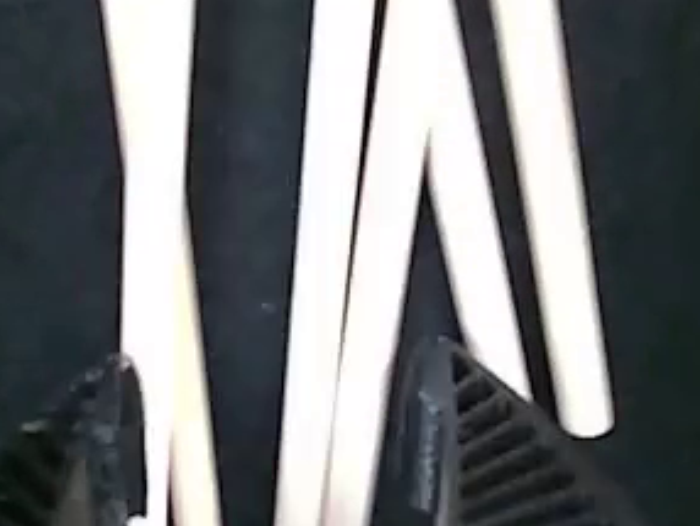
Can you see whether point (412, 341) or point (106, 35) is farther from the camera? point (412, 341)
Estimate depth: point (91, 502). No need to be exact. Don't use digits. eleven centimetres
What depth would a depth sensor at the camera report for point (162, 412)? No need to be exact. Don't use digits. thirteen centimetres
So how far away from us is point (84, 209) in this picture? No need to be exact. Don't use digits. twelve centimetres
Estimate depth: point (28, 52). No need to be exact. Don't use digits. eleven centimetres
Depth reading at point (197, 30)? No need to be exact. Don't use digits. eleven centimetres
Give me the direct distance from point (91, 502) to point (197, 30). No need to be exact. Don't use digits. five centimetres
